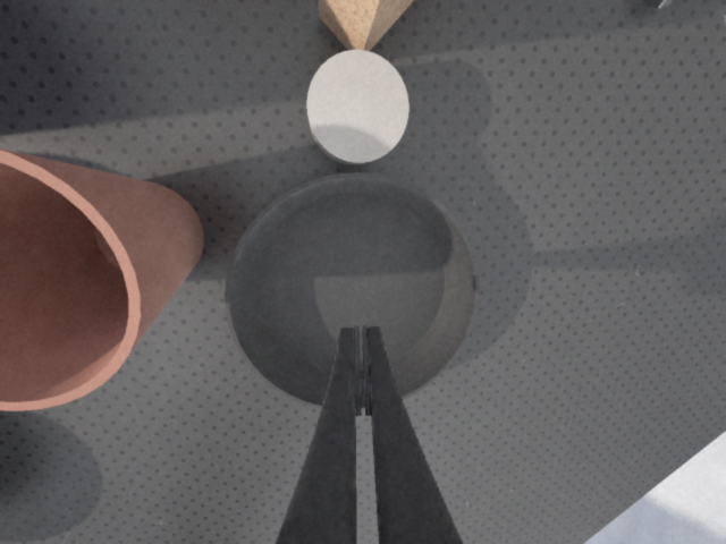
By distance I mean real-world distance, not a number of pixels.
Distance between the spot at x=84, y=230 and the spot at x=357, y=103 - 14.1 centimetres
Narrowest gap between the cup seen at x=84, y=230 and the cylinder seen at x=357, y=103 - 6.7 centimetres
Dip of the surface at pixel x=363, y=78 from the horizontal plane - 0°
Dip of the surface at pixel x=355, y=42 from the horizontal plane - 90°
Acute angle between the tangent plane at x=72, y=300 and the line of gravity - 8°
